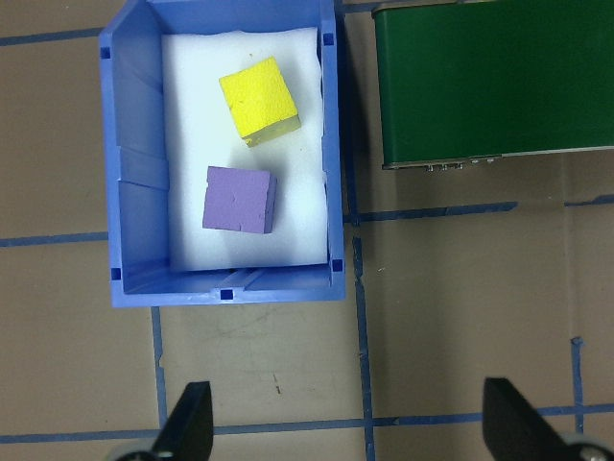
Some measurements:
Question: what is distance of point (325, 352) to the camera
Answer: roughly 508 millimetres

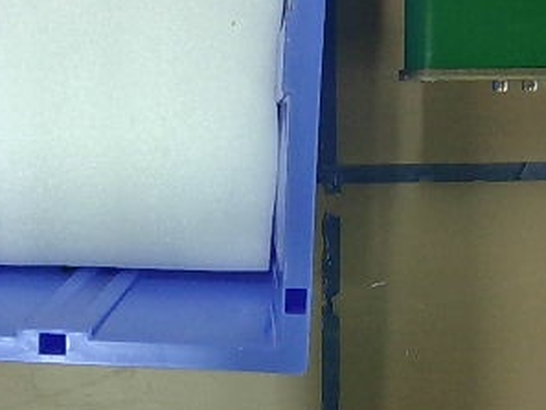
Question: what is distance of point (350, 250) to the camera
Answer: roughly 462 millimetres

